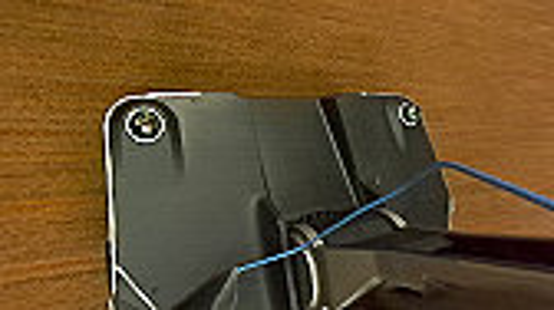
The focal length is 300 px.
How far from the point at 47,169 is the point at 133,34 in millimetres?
391

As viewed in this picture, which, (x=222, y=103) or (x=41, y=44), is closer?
(x=222, y=103)

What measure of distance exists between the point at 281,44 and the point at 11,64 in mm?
586

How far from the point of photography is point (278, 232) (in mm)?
433

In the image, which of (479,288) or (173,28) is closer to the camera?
(479,288)

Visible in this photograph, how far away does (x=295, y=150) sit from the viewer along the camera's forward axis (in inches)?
22.82

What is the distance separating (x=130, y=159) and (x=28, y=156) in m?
0.272

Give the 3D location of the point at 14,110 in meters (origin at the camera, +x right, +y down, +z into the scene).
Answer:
(-0.499, -0.085, 0.568)

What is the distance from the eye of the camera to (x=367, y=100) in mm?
644

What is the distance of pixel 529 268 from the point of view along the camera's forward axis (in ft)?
0.643

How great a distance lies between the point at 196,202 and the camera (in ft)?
1.472

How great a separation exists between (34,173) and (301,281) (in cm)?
53.9

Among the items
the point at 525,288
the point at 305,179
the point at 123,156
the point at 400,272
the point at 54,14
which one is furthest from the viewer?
the point at 54,14

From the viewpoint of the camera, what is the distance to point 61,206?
579mm

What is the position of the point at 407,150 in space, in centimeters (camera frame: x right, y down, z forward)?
(27.9, -1.1, 64.3)

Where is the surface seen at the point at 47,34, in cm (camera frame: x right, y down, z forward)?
(-52.6, -27.7, 68.6)

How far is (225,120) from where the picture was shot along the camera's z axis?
0.509 metres

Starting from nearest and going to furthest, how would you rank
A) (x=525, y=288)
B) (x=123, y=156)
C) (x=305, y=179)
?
(x=525, y=288), (x=123, y=156), (x=305, y=179)

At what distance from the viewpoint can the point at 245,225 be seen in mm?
456

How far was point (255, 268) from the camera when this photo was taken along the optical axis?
435mm

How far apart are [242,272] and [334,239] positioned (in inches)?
5.41

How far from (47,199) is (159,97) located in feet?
1.099

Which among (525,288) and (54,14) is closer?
(525,288)
